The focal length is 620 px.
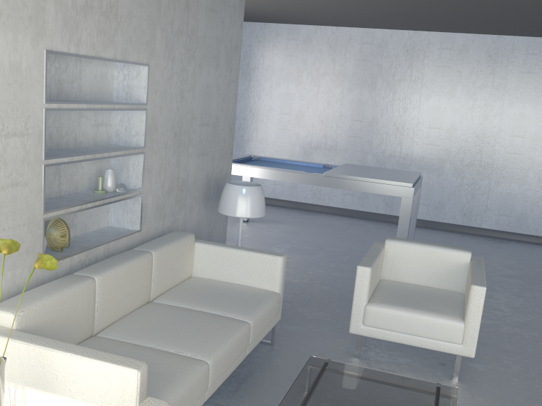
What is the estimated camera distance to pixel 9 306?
2.43 meters

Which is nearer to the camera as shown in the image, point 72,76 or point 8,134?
point 8,134

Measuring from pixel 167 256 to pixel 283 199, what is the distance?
207 inches

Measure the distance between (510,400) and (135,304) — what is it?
2164 mm

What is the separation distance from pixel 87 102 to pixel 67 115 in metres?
0.28

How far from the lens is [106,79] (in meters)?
3.56

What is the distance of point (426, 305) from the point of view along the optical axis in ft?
12.4

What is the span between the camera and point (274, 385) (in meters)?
3.39

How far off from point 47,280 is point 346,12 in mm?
4969

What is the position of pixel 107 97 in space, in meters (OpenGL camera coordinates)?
(-0.95, 0.61, -3.59)

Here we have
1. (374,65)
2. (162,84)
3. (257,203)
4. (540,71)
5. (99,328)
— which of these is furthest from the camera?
(374,65)

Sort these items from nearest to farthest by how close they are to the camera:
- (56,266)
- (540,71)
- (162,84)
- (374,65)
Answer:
(56,266) < (162,84) < (540,71) < (374,65)

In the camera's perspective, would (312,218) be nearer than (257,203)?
No

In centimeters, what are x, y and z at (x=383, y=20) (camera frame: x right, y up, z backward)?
(129, 210, -724)

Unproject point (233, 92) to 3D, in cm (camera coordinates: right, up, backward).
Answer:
(-30, 87, -491)

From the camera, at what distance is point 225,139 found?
16.0ft

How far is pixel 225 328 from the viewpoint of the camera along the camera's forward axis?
3.14 meters

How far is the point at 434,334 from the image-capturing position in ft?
12.0

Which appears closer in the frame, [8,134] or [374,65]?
[8,134]

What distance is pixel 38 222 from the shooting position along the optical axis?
2.80 m

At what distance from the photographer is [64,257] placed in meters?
3.02

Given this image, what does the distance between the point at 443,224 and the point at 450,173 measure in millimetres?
684

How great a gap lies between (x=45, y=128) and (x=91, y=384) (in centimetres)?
119
